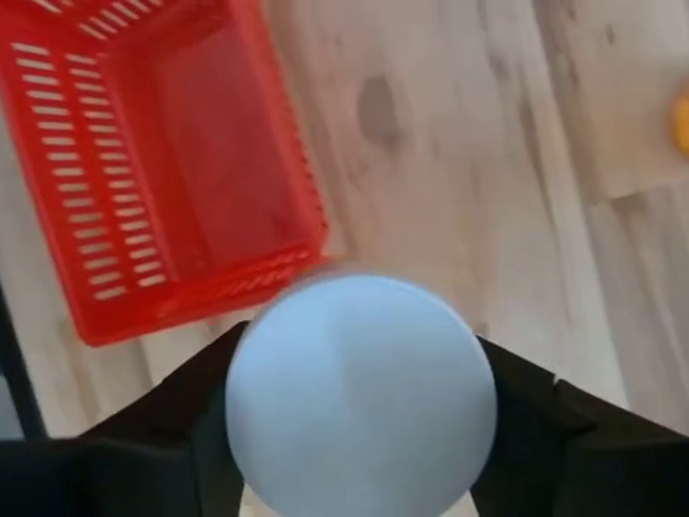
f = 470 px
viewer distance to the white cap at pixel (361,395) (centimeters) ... 7.4
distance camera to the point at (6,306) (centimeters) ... 26.7
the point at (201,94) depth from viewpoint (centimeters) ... 21.2
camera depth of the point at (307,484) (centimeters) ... 7.4
